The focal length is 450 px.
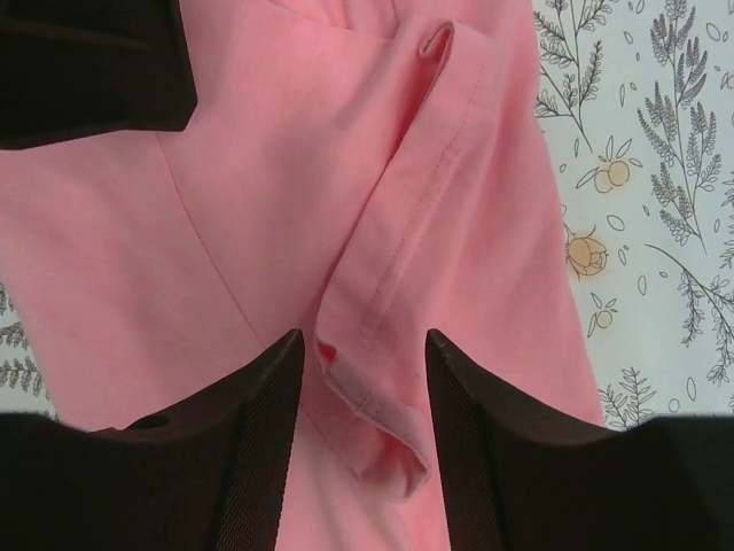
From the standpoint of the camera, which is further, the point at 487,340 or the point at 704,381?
the point at 704,381

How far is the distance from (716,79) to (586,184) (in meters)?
0.076

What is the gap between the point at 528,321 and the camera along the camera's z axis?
19.1 centimetres

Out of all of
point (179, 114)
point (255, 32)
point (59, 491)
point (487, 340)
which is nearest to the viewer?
point (59, 491)

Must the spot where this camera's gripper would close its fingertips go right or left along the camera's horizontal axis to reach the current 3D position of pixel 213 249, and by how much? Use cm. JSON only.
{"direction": "left", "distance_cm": 5.7}

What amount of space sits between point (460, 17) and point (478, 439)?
0.160 m

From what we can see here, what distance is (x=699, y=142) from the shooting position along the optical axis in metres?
0.197

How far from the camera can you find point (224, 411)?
0.265 feet

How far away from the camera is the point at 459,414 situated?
0.309 ft

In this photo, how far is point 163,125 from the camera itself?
0.135m

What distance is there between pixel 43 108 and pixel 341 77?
0.101m

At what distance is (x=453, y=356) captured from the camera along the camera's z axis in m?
0.115

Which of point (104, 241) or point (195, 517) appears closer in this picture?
point (195, 517)

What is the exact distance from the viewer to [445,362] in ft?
0.368

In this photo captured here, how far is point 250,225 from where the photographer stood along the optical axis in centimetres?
16.9

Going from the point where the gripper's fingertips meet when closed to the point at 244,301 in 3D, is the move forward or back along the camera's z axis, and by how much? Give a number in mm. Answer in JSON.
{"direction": "forward", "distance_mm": 24}

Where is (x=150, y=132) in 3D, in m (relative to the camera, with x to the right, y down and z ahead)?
(-0.078, -0.053, 0.161)

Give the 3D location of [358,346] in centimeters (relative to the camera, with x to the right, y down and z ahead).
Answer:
(-0.3, 2.5, 17.2)

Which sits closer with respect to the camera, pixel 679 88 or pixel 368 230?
pixel 368 230

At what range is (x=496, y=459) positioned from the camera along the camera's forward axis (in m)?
0.067

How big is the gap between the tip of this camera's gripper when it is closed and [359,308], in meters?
0.024

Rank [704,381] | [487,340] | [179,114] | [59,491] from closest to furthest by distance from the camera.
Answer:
1. [59,491]
2. [179,114]
3. [487,340]
4. [704,381]

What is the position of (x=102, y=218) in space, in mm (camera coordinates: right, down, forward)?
(-96, -22, 162)

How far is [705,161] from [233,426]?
22.7 centimetres

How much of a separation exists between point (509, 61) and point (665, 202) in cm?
9.5

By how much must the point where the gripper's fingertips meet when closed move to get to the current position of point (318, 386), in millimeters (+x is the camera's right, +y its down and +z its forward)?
(-18, 22, 25)
